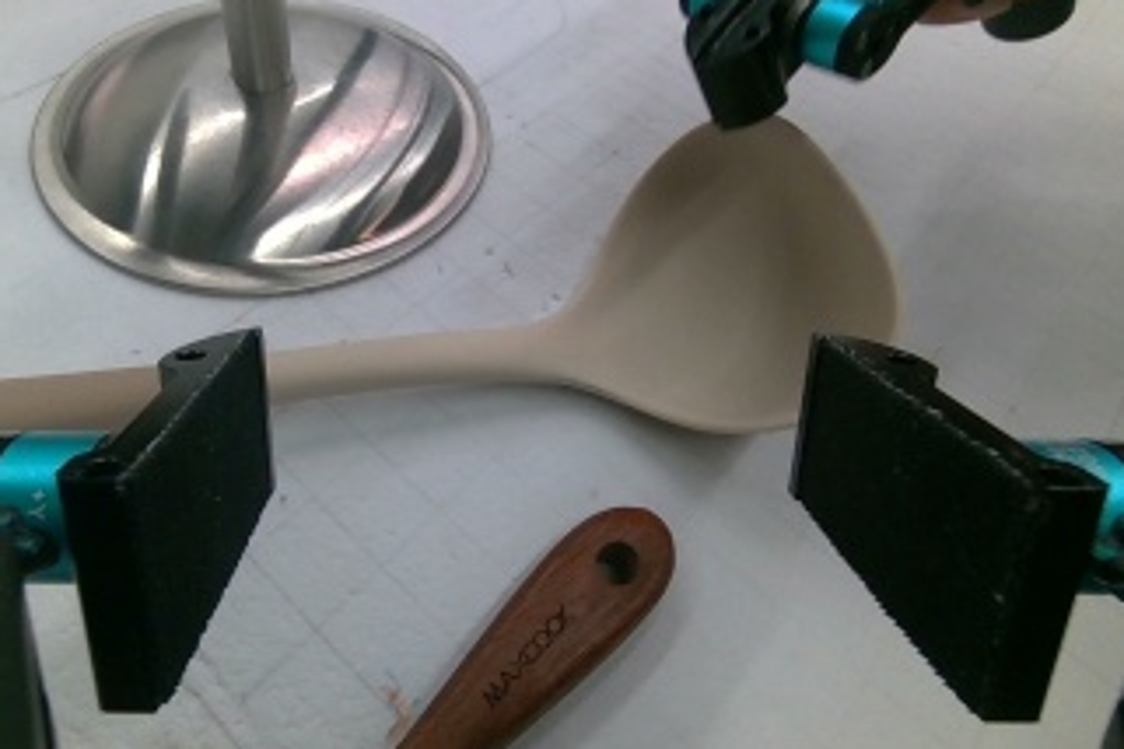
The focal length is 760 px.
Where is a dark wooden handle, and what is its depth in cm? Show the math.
Position in the image: (540, 631)
Opposite edges: (499, 613), (573, 687)
Size in the image = sqrt((573 - 499)^2 + (687 - 613)^2) = 105 px
Physical size ≈ 2.1 cm
Depth = focal length * physical size / size in the image = 760 * 2.1 / 105 = 15.2 cm
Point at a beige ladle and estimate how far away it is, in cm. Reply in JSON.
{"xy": [747, 295], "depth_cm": 20.0}
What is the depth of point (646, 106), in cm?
28.3
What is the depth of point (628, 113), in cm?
27.9
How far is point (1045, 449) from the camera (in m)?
0.07
